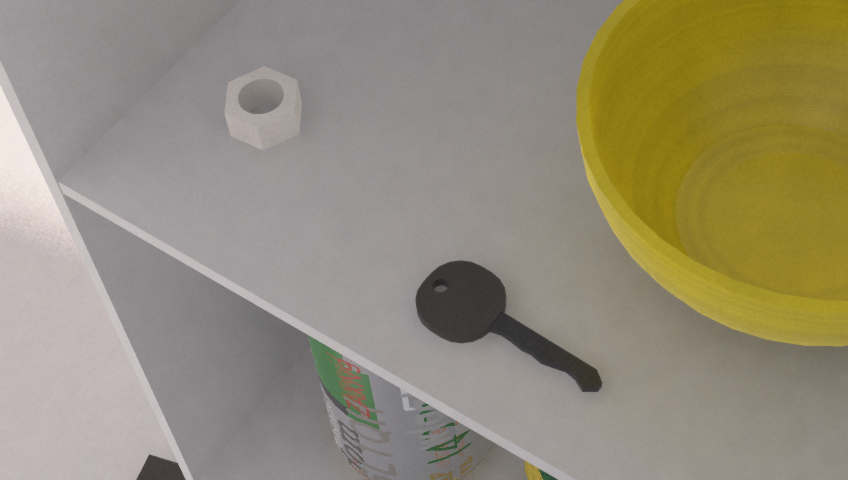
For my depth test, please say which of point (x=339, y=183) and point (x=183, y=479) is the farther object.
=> Point (x=183, y=479).
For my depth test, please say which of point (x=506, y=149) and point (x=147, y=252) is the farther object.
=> Point (x=147, y=252).
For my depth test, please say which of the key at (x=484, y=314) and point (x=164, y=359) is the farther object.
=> Point (x=164, y=359).
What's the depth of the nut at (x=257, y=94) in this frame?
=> 40.0 cm.
